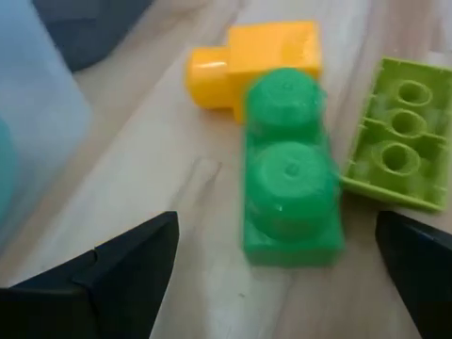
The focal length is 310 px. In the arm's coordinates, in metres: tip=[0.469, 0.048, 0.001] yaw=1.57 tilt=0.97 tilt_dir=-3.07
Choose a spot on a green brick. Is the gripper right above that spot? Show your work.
Green brick: at (290, 184)
Spot straight below the gripper: (282, 225)
Gap right in the picture ~ 0.003 m
Gap up in the picture ~ -0.002 m
Picture right, in the arm's axes = (cos(yaw), sin(yaw)) = (cos(1.57), sin(1.57)) = (0.001, 1.000)
Picture up, in the arm's axes = (-sin(yaw), cos(yaw)) = (-1.000, 0.001)
Move = gap right * picture right + gap up * picture up = 0.003 * (0.001, 1.000) + (-0.002) * (-1.000, 0.001) = (0.002, 0.003) m
Target = tip + move = (0.469, 0.048) + (0.002, 0.003) = (0.471, 0.051) m
Length of the move = sqrt(0.002**2 + 0.003**2) = 0.004 m
Lined up (within 0.02 m)? 0.004 < 0.02, so yes
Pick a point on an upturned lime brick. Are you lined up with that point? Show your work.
Upturned lime brick: at (403, 133)
Spot straight below the gripper: (282, 225)
Gap right in the picture ~ 0.046 m
Gap up in the picture ~ 0.029 m
Picture right, in the arm's axes = (cos(yaw), sin(yaw)) = (cos(1.57), sin(1.57)) = (0.001, 1.000)
Picture up, in the arm's axes = (-sin(yaw), cos(yaw)) = (-1.000, 0.001)
Move = gap right * picture right + gap up * picture up = 0.046 * (0.001, 1.000) + 0.029 * (-1.000, 0.001) = (-0.029, 0.046) m
Target = tip + move = (0.469, 0.048) + (-0.029, 0.046) = (0.440, 0.094) m
Length of the move = sqrt((-0.029)**2 + 0.046**2) = 0.054 m
Lined up (within 0.02 m)? 0.054 >= 0.02, so no
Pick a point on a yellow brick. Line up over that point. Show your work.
Yellow brick: at (257, 58)
Spot straight below the gripper: (282, 225)
Gap right in the picture ~ -0.007 m
Gap up in the picture ~ 0.060 m
Picture right, in the arm's axes = (cos(yaw), sin(yaw)) = (cos(1.57), sin(1.57)) = (0.001, 1.000)
Picture up, in the arm's axes = (-sin(yaw), cos(yaw)) = (-1.000, 0.001)
Move = gap right * picture right + gap up * picture up = -0.007 * (0.001, 1.000) + 0.060 * (-1.000, 0.001) = (-0.060, -0.007) m
Target = tip + move = (0.469, 0.048) + (-0.060, -0.007) = (0.409, 0.041) m
Length of the move = sqrt((-0.060)**2 + (-0.007)**2) = 0.060 m
Lined up to begin with (within 0.02 m)? 0.060 >= 0.02, so no
